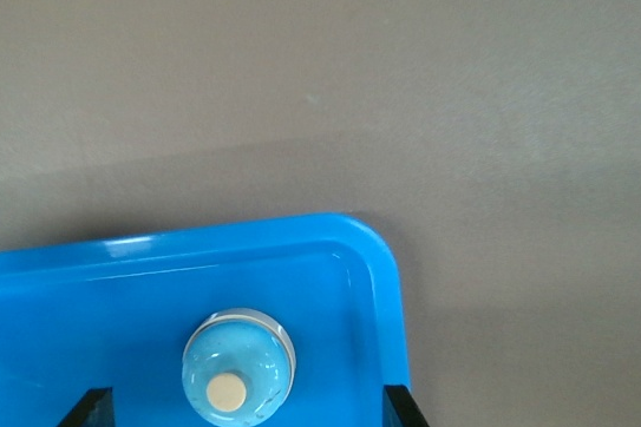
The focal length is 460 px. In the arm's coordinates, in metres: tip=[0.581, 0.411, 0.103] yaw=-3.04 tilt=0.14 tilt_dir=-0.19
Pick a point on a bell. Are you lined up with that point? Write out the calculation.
Bell: pixel (237, 369)
Going straight down, the gripper lands at: (280, 318)
Gap right in the picture ≈ -0.018 m
Gap up in the picture ≈ -0.017 m
Picture right, in the arm's axes = (cos(yaw), sin(yaw)) = (cos(-3.04), sin(-3.04)) = (-0.995, -0.101)
Picture up, in the arm's axes = (-sin(yaw), cos(yaw)) = (0.101, -0.995)
Move = gap right × picture right + gap up × picture up = -0.018 × (-0.995, -0.101) + (-0.017) × (0.101, -0.995) = (0.016, 0.019) m
Target = tip + move = (0.581, 0.411) + (0.016, 0.019) = (0.597, 0.430) m
Distance to move = √(0.016² + 0.019²) = 0.025 m
Lined up (within 0.02 m)? 0.025 ≥ 0.02, so no
